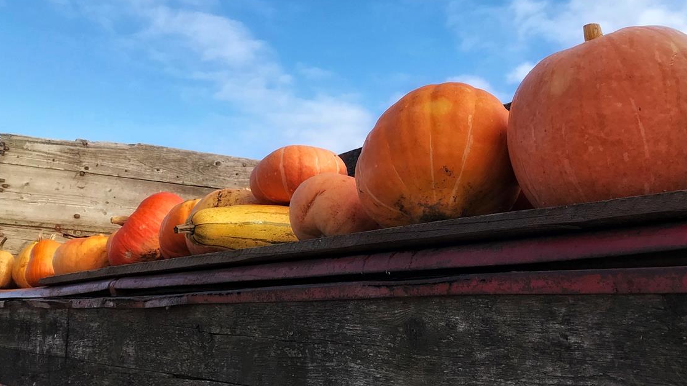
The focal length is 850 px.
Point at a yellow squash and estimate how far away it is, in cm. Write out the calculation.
Position in the image: (239, 227)
Edge pixels: (175, 229), (290, 224)
Apparent size = sqrt((290 - 175)**2 + (229 - 224)**2) = 115 px
Actual size ~ 31.0 cm
Depth = focal length * actual size / apparent size = 850 * 31.0 / 115 = 229.1 cm
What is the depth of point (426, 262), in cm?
141.8
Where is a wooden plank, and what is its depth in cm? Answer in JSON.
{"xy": [457, 232], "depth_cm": 136.7}
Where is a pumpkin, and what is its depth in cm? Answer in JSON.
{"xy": [625, 119], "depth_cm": 137.0}
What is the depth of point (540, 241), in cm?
127.9
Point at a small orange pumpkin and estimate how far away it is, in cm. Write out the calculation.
Position in the image: (290, 171)
Edge pixels: (251, 187), (335, 154)
Apparent size = sqrt((335 - 251)**2 + (187 - 154)**2) = 90 px
Actual size ~ 26.4 cm
Depth = focal length * actual size / apparent size = 850 * 26.4 / 90 = 249.3 cm
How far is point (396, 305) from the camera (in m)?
1.45
